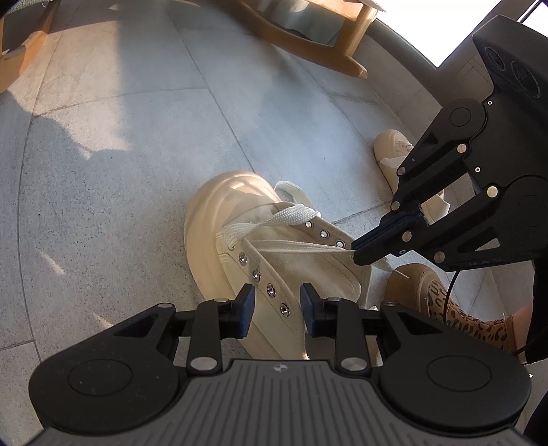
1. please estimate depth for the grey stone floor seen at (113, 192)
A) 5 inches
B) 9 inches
B)
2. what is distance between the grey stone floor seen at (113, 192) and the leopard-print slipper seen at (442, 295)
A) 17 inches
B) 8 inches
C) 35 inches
A)
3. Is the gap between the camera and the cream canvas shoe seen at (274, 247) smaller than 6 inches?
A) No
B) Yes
A)
